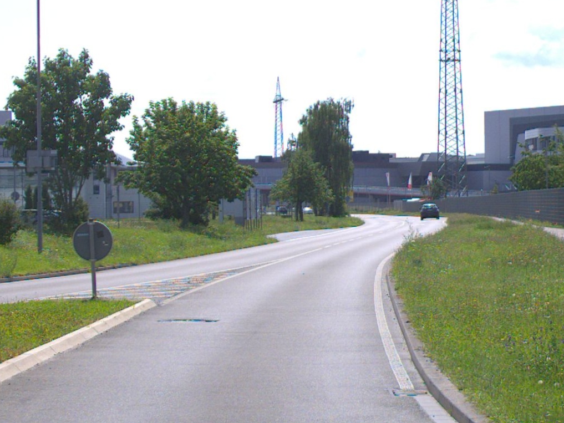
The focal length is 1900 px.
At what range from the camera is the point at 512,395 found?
13.6 meters

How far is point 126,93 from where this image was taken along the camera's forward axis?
66767 mm

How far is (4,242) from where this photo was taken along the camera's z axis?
46745 mm

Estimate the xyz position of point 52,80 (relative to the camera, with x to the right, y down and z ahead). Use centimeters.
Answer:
(-803, -457, 6705)

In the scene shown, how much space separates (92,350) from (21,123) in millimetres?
48030

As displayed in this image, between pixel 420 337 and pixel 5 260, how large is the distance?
21.6 meters

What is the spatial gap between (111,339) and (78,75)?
4604cm

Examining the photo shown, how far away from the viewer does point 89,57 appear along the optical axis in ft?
221

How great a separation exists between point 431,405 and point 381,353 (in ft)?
16.0

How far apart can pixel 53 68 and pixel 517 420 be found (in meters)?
55.7

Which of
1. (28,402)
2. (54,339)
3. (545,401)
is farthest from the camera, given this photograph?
(54,339)

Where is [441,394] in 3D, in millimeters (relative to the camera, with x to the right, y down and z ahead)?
(1323, 1507, 15713)

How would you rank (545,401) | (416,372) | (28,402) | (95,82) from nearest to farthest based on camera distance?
(545,401) < (28,402) < (416,372) < (95,82)

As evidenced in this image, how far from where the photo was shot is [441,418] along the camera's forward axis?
45.1 feet

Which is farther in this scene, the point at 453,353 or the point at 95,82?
the point at 95,82

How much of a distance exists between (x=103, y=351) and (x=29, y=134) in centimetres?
4797

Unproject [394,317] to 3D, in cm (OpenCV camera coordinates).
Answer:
(151, 141, 2547)

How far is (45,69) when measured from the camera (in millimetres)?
66637

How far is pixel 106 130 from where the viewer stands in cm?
6717

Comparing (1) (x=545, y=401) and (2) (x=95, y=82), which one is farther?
(2) (x=95, y=82)

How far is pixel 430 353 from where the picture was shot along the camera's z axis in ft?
60.9

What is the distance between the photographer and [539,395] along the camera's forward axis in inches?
522

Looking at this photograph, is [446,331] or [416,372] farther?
[446,331]
